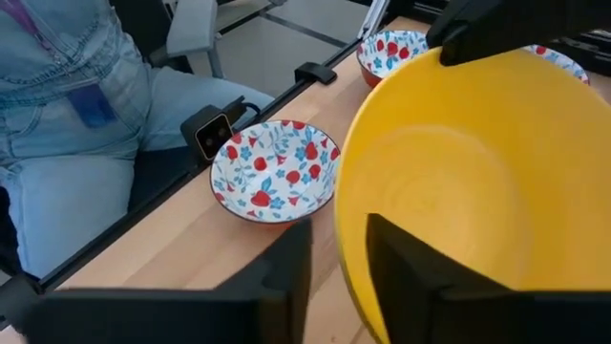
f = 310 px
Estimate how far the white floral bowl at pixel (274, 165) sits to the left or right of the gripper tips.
4.5 centimeters left
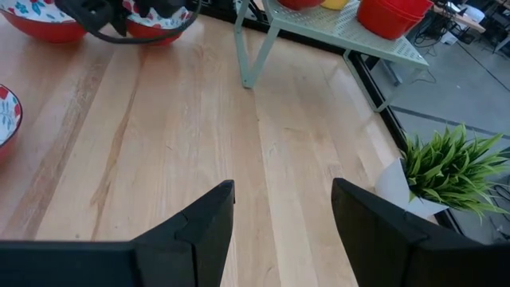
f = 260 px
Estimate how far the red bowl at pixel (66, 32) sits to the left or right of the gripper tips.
26.9 centimeters left
